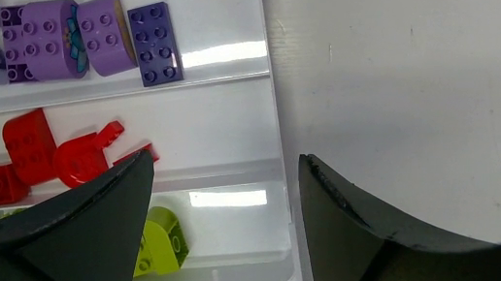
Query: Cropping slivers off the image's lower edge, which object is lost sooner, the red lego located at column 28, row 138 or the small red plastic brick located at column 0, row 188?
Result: the small red plastic brick
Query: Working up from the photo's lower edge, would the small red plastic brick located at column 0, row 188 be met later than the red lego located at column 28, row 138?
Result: no
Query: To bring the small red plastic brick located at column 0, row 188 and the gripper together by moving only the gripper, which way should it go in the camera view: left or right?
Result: left
